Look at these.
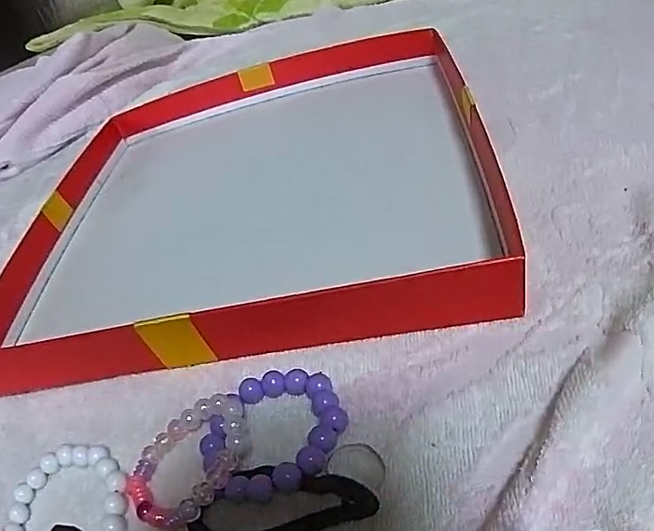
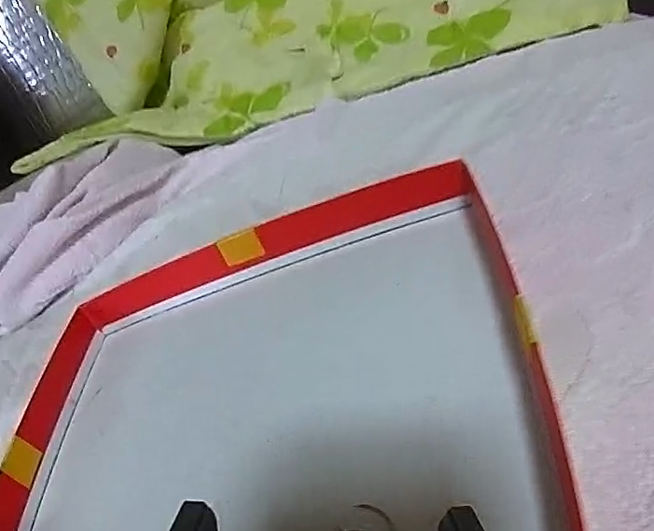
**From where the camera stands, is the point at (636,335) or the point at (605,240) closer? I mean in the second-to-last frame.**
point at (636,335)

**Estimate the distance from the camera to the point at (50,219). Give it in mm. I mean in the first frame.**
346

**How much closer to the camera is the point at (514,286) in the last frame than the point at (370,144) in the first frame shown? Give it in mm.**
117

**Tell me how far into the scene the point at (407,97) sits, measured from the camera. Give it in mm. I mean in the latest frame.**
512

